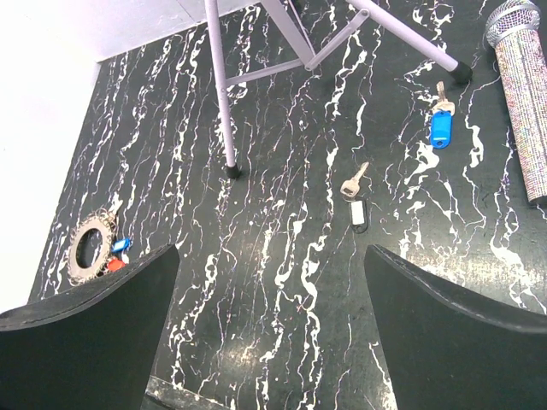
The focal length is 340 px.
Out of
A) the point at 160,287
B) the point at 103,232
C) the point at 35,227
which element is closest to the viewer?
the point at 160,287

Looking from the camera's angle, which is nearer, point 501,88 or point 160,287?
point 160,287

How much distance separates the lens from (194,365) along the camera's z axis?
0.49 m

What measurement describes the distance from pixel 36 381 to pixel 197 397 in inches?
19.19

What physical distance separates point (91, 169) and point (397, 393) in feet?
2.78

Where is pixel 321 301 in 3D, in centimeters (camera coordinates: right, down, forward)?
(6.1, 11.8, 42.5)

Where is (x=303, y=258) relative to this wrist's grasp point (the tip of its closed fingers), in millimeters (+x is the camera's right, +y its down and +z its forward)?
(42, 48, 305)

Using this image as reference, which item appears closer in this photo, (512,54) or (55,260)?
(512,54)

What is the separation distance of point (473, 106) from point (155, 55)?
701mm

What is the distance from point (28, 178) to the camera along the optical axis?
31.89 inches

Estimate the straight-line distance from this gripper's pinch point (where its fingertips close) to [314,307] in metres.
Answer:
0.30

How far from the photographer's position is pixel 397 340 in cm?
11.2

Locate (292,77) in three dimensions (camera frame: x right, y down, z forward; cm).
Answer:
(3.1, -21.8, 55.5)

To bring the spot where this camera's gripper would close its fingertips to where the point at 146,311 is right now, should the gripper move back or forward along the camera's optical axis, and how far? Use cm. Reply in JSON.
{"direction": "back", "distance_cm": 3.5}

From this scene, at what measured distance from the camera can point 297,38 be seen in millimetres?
450

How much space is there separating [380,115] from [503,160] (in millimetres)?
158

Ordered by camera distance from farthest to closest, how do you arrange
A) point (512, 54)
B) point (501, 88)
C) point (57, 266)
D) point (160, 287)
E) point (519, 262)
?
1. point (57, 266)
2. point (501, 88)
3. point (512, 54)
4. point (519, 262)
5. point (160, 287)

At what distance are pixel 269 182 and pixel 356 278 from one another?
19.8 centimetres

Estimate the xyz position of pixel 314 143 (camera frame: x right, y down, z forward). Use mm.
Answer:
(59, -97, 497)

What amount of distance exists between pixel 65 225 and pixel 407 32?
80.1cm

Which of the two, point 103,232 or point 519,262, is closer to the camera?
point 519,262

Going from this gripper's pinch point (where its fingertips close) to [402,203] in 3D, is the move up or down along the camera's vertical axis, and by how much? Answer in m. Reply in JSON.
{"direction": "up", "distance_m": 0.025}

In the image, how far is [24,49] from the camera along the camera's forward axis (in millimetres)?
805

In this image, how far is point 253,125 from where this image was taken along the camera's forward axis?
0.57 meters

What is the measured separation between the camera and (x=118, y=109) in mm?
810

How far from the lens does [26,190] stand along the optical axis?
2.640 ft

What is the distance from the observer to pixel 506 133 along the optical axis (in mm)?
371
